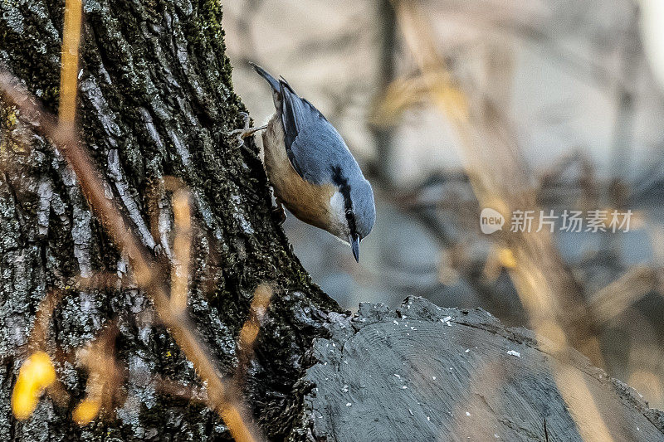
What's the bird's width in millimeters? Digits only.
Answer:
49
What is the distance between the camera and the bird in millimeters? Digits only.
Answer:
490
